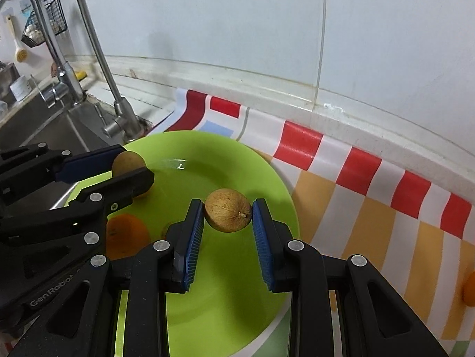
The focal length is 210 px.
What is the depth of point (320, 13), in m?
0.140
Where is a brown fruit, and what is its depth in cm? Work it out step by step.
Position in the image: (227, 210)
Endpoints: (227, 188), (227, 232)
Span in pixels = 232 − 188 = 44 px
Actual span ≈ 2.5 cm
Depth = focal length × actual span / span in pixels = 210 × 2.5 / 44 = 11.9 cm
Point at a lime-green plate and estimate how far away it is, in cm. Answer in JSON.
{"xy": [269, 183], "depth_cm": 17.1}
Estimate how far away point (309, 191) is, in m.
0.183
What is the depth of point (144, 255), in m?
0.070
